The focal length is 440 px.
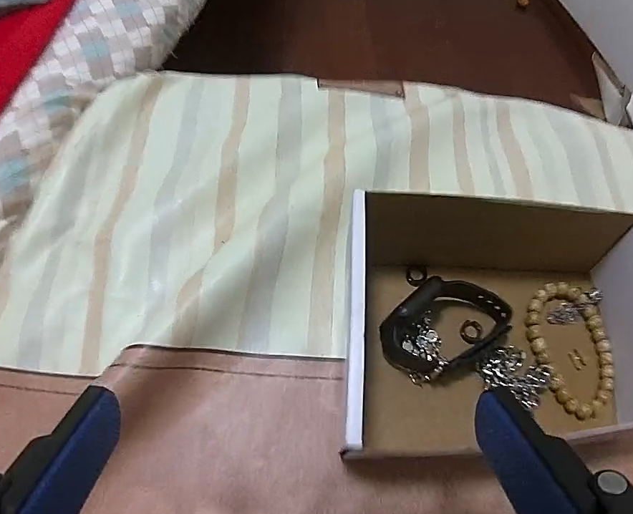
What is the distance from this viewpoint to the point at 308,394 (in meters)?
0.227

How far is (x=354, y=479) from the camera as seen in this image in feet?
0.671

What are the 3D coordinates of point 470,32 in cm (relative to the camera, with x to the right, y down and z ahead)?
(49.0, -70.4, 119.3)

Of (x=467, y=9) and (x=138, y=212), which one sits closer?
(x=138, y=212)

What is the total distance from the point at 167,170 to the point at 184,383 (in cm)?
15.8

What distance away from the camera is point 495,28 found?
121.6 cm

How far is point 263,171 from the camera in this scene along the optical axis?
0.298 m

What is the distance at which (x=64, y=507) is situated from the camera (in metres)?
0.070

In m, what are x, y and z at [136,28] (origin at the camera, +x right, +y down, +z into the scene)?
(-0.200, -0.260, 0.417)

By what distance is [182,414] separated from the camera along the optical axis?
216 millimetres

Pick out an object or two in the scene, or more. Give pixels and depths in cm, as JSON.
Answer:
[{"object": "striped cloth", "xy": [221, 206], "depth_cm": 28.3}]

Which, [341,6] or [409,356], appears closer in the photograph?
[409,356]

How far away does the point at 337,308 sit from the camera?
0.252 metres

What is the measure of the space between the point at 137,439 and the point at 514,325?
226mm

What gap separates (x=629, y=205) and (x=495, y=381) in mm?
207

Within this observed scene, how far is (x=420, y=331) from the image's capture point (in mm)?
239

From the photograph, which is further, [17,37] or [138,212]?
[17,37]

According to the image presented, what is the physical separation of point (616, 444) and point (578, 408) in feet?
0.139
